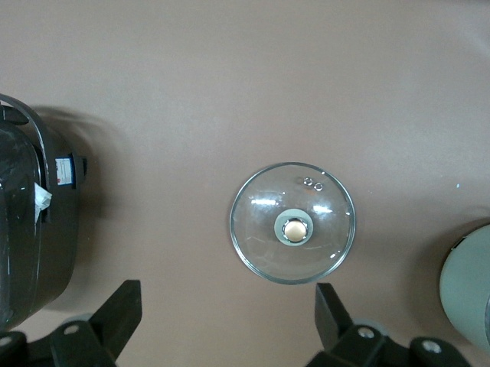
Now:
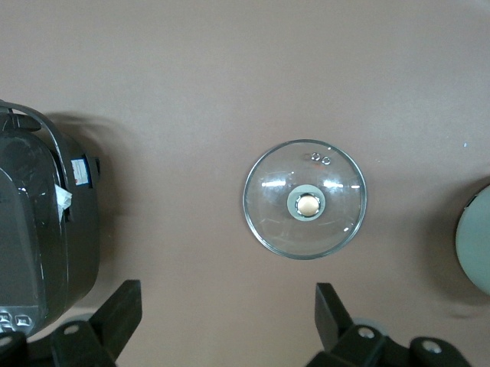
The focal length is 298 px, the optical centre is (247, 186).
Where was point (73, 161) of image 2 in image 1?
[57, 160]
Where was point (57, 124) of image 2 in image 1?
[47, 118]
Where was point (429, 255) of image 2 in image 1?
[412, 293]
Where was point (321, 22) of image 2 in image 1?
[327, 48]
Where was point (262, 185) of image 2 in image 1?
[251, 204]
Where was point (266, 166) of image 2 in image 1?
[257, 185]
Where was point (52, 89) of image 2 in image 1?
[47, 82]
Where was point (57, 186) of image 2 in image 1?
[36, 185]
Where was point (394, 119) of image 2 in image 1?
[390, 152]
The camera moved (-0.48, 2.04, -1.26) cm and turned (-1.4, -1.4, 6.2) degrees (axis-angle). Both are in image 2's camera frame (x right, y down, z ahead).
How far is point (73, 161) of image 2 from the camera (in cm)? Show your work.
Match in image 1: (57, 160)
Lens distortion: small
Corrected for the turn = (57, 160) rotated by (1.4, 1.4, -6.2) degrees = (65, 173)
Disparity in y = 173 − 161 = 12 px
Pixels from centre = 173 − 186 = -13 px
Depth = (focal length × move down − pixels from centre × move ahead) ÷ disparity = (298 × 2.04 − (-13) × (-1.26)) ÷ 12 = (607.92 − 16.38) ÷ 12 = 591.54 ÷ 12 = 49.3 cm
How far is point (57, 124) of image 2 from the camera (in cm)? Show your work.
Match in image 1: (47, 118)
Lens distortion: small
Corrected for the turn = (47, 118) rotated by (1.4, 1.4, -6.2) degrees = (50, 133)
Disparity in y = 133 − 124 = 9 px, too small to triangulate
Depth ≈ 59.7 cm
